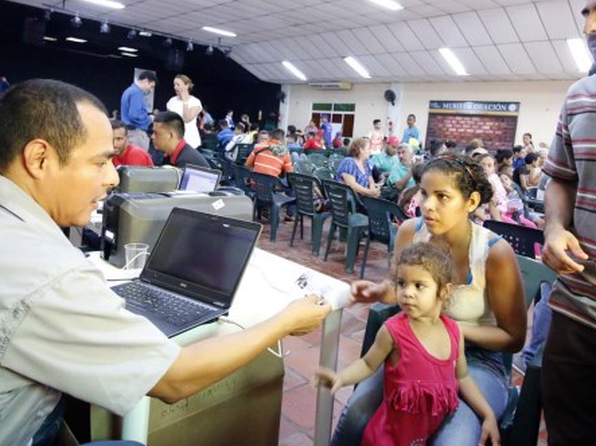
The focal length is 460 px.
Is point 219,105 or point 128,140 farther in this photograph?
point 219,105

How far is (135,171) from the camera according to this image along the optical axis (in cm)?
249

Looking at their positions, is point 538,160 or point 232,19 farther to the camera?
point 232,19

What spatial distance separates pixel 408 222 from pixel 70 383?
1.32 meters

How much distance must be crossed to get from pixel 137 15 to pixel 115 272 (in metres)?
12.9

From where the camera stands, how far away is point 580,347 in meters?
1.19

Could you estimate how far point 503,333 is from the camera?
5.02 ft

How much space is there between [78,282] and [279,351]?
0.82 m

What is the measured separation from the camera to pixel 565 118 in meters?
1.30

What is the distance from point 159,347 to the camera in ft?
2.97

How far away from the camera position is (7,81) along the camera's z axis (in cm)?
1459

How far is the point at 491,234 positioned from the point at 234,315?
0.95 meters

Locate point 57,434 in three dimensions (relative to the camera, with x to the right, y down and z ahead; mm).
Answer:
(-679, 600, 1396)

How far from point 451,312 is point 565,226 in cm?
50

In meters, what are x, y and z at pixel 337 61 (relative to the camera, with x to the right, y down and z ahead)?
(1.25, -5.12, 14.25)

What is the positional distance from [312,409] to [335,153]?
27.9 feet

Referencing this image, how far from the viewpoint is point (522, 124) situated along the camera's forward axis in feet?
37.8

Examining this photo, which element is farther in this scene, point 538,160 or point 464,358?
point 538,160

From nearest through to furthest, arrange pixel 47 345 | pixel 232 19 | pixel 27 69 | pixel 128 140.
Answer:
1. pixel 47 345
2. pixel 128 140
3. pixel 232 19
4. pixel 27 69

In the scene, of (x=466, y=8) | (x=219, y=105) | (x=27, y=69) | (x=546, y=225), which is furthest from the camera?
(x=219, y=105)

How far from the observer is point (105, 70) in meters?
16.7

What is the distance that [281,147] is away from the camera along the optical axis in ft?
19.5

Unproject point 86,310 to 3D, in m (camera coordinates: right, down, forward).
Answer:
(-0.36, 0.15, 0.83)
